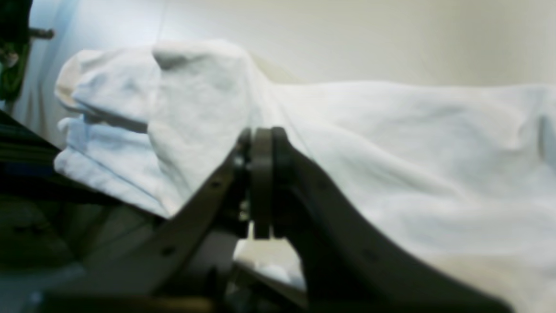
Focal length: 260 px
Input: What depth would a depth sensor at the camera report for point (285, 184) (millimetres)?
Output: About 94 millimetres.
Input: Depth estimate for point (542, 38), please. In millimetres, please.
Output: Roughly 148 millimetres.
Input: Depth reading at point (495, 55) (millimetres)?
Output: It's 157 millimetres away.
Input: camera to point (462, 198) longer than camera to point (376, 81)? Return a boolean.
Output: false
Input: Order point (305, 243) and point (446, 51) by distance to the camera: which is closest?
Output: That's point (305, 243).
